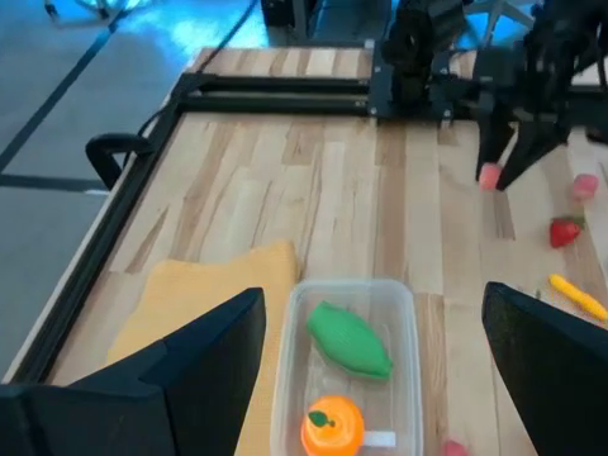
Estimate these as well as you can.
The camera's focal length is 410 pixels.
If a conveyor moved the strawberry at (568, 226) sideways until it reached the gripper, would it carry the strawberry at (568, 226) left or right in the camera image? left
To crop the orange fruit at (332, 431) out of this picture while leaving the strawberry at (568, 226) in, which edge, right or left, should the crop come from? left
